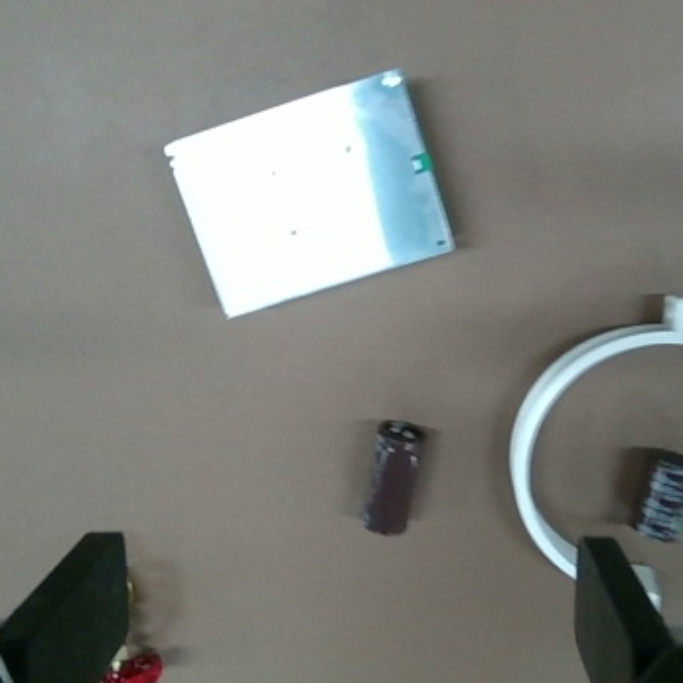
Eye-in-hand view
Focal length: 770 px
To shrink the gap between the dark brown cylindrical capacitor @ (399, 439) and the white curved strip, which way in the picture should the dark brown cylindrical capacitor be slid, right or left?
right
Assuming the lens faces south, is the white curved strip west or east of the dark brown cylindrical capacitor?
west
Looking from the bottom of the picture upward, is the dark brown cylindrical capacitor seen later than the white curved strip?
no
